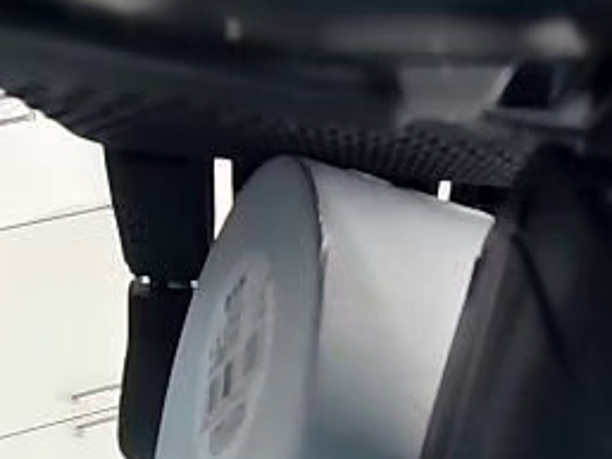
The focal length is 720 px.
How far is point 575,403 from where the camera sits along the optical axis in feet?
0.187

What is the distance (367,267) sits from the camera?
0.094m

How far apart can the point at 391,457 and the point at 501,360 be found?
0.028 metres

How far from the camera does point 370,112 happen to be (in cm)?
6.3

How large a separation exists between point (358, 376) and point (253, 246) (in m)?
0.034

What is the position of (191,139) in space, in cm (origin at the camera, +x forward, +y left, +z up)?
(11.2, 1.6, 1.2)

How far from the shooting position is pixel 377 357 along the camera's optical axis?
0.291ft

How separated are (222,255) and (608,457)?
0.082 m

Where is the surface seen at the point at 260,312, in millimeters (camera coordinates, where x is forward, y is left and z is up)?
(106, 6, -12)

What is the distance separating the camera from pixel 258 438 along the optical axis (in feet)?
0.312

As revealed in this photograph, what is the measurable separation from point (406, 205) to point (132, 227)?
0.211 ft

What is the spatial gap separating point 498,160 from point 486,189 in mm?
20

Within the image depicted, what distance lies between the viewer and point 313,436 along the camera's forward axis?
85 millimetres

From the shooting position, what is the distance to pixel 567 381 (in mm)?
57

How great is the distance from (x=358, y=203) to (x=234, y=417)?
3.5cm

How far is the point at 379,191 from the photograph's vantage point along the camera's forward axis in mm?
107

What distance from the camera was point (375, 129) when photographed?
0.066 meters

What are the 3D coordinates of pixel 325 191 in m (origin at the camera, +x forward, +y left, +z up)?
(0.102, -0.003, 0.005)
